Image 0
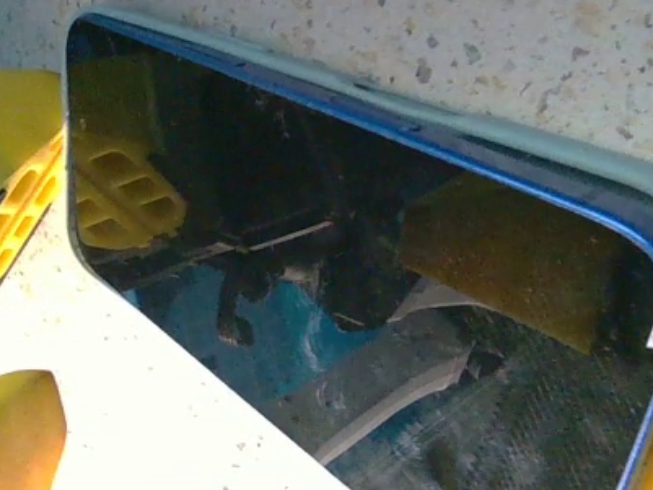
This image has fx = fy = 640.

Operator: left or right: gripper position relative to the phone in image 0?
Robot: Left
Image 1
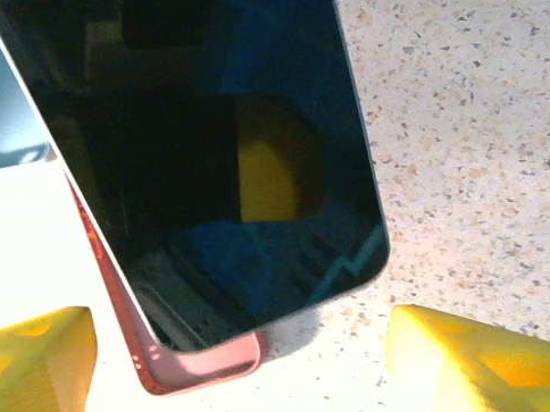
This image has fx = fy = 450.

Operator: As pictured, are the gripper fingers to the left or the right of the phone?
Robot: Right
